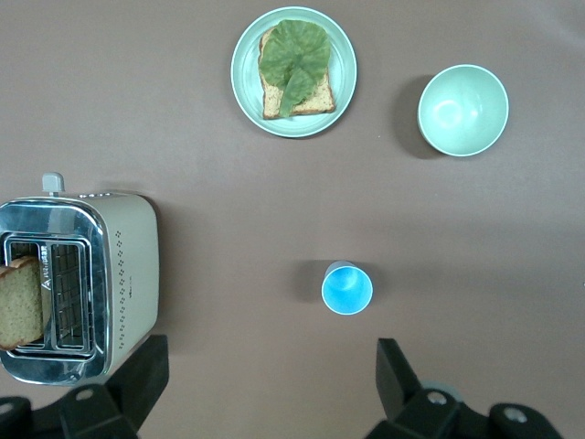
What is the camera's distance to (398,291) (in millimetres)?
625

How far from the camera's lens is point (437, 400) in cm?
10.5

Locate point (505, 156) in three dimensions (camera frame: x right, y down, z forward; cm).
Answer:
(35.4, -11.2, 59.1)

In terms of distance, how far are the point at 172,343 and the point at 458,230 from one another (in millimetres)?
549

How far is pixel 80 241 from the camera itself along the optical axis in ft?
1.463

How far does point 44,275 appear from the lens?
45.7 centimetres

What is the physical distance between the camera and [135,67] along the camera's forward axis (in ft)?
1.927

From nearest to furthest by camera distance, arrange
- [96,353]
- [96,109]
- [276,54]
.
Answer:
[96,353] → [276,54] → [96,109]

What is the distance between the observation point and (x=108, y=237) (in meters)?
0.455

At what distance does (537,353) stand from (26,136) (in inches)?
38.53

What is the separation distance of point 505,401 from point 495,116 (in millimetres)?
509

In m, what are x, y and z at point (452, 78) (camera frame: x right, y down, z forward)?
(0.244, -0.225, 0.545)

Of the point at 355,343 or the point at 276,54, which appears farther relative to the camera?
the point at 355,343

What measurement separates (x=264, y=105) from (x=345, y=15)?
0.648 ft

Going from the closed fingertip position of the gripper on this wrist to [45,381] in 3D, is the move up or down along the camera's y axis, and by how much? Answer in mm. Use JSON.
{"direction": "down", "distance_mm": 152}

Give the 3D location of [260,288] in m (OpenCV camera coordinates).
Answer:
(-0.061, 0.115, 0.630)

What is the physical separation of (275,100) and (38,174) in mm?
434

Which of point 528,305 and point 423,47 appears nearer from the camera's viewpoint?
point 423,47

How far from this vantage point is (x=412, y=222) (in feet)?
1.997

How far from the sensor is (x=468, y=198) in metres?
0.601

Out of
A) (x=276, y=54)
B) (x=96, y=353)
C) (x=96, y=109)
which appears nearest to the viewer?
(x=96, y=353)

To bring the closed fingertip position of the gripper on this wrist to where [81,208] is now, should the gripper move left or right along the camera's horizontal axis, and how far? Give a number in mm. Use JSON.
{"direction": "left", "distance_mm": 261}

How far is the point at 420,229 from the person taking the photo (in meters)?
0.610

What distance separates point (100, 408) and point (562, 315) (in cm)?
75.2

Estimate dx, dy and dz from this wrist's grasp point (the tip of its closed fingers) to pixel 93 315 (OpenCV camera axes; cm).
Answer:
(-25.4, 5.8, 29.7)

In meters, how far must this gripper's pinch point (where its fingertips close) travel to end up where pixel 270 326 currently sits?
0.491
